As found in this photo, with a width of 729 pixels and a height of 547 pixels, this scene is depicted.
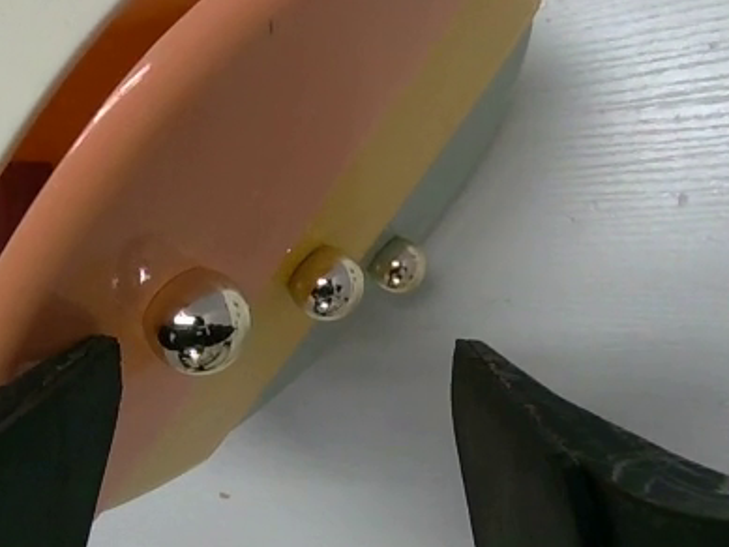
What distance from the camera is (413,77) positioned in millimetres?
193

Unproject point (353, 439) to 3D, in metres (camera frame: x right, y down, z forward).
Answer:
(-0.006, 0.085, 0.376)

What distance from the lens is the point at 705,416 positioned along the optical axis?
1.042 feet

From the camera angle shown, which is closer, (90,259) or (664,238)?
(90,259)

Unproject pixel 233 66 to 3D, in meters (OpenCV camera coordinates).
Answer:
(-0.023, -0.036, 0.127)

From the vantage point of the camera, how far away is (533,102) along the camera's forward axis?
335 mm

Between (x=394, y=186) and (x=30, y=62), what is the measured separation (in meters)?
0.14

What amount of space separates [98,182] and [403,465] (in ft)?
0.91

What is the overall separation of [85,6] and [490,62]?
145 millimetres

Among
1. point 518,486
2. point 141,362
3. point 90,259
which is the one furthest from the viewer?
point 141,362

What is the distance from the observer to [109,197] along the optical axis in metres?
0.12

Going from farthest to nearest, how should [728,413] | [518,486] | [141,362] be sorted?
[728,413], [141,362], [518,486]

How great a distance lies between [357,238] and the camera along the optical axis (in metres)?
0.24

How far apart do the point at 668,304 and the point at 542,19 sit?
0.14 m

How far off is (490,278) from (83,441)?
248mm

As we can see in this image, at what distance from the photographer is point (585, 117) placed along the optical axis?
0.33 metres

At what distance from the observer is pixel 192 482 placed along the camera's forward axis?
1.360 feet

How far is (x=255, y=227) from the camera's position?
17.7cm

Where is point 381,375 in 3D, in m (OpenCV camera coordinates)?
(0.008, 0.051, 0.369)

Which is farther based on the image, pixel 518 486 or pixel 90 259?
pixel 90 259

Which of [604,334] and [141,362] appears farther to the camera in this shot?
[604,334]

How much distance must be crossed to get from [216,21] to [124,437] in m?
0.12

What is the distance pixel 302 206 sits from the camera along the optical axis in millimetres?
191
